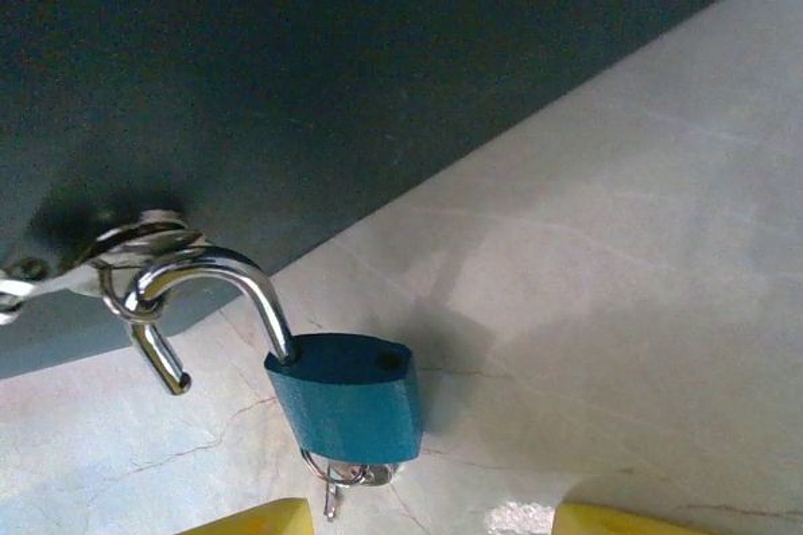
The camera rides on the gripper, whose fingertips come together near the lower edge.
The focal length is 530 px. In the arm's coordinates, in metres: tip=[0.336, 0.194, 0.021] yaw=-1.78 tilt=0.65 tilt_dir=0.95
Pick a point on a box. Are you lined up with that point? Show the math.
Box: at (268, 108)
Where the gripper would land, going straight down: (465, 497)
Offset right in the picture ≈ 0.001 m
Offset up in the picture ≈ 0.065 m
Picture right, in the arm's axes = (cos(yaw), sin(yaw)) = (cos(-1.78), sin(-1.78)) = (-0.208, -0.978)
Picture up, in the arm's axes = (-sin(yaw), cos(yaw)) = (0.978, -0.208)
Move = offset right * picture right + offset up * picture up = 0.001 * (-0.208, -0.978) + 0.065 * (0.978, -0.208) = (0.063, -0.014) m
New position = tip + move = (0.336, 0.194) + (0.063, -0.014) = (0.399, 0.180) m
Length of the move = sqrt(0.063^2 + (-0.014)^2) = 0.065 m
Lined up (within 0.02 m)? 0.065 >= 0.02, so no
